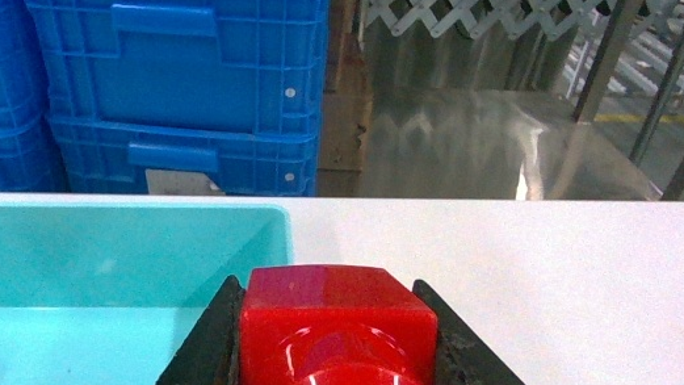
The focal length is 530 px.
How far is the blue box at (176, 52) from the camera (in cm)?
57.1
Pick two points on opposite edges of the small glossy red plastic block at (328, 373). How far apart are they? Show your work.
Actual span ≈ 3.0 cm
Opposite edges: (242, 373), (432, 373)
Apparent span = 432 - 242 = 190 px
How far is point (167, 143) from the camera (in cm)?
60.0
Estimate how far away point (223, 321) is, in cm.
8.0
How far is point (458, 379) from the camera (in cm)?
7.3
